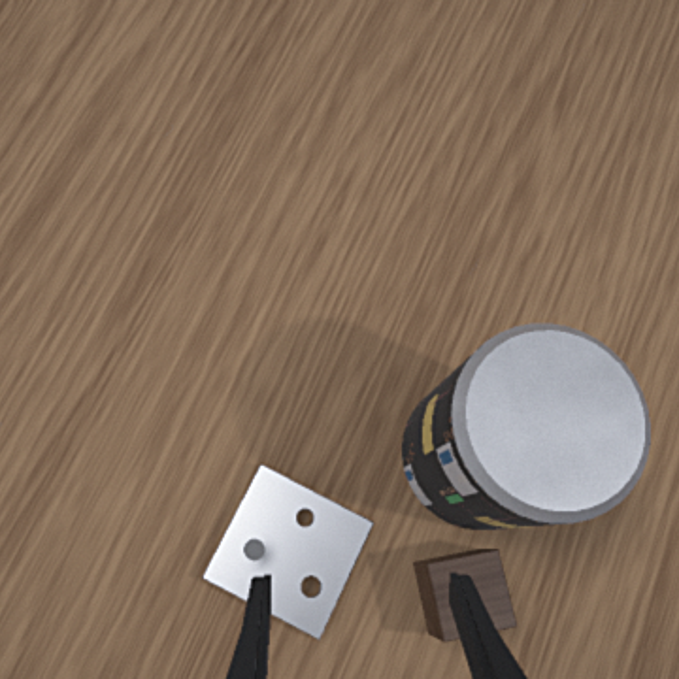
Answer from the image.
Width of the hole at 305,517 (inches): 0.3
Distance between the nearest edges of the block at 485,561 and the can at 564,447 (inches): 0.3
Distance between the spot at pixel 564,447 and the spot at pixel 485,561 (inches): 3.4
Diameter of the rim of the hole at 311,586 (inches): 0.4
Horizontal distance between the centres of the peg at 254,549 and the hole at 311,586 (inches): 1.2
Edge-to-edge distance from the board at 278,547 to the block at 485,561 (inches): 1.0
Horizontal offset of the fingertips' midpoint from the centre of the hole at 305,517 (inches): 0.8
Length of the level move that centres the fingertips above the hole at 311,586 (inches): 0.5
